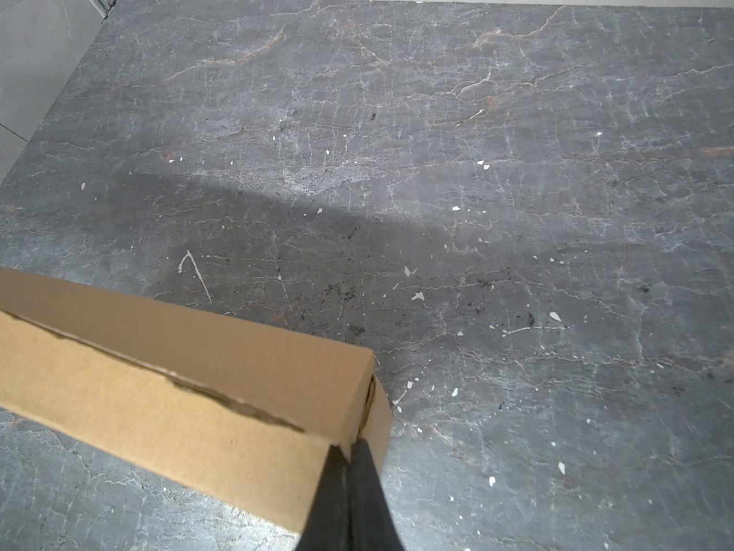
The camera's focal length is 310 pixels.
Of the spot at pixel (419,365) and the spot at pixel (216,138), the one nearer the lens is the spot at pixel (419,365).
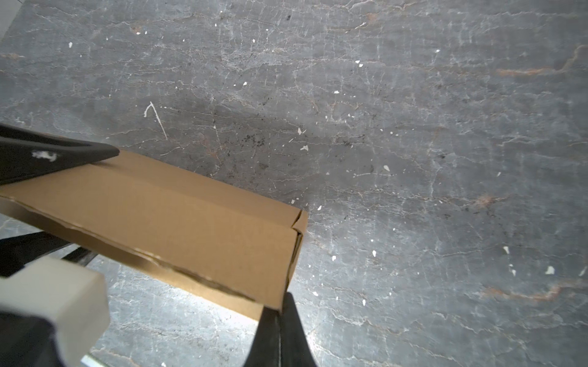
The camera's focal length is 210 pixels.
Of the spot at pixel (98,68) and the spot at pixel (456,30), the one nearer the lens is the spot at pixel (456,30).
